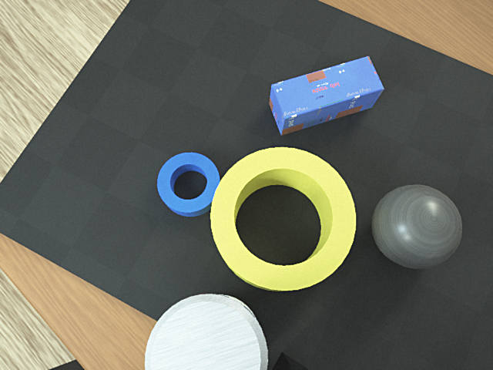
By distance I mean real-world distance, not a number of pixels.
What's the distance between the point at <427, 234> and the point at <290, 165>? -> 11.2 centimeters
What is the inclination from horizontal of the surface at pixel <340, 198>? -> 0°
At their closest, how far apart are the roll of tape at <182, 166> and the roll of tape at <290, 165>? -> 0.3 centimeters
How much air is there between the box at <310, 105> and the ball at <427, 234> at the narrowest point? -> 8.6 centimeters
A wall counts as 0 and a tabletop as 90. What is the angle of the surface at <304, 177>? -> 1°
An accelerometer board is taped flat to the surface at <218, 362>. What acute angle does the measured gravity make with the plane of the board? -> 90°
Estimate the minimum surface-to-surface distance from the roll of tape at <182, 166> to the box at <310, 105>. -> 7.0 centimeters
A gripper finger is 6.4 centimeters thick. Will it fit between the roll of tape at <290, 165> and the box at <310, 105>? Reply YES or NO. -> NO
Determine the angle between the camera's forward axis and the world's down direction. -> 16°
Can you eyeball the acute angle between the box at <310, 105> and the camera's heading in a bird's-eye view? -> 71°
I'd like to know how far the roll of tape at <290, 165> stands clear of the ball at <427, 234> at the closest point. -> 1.8 centimeters
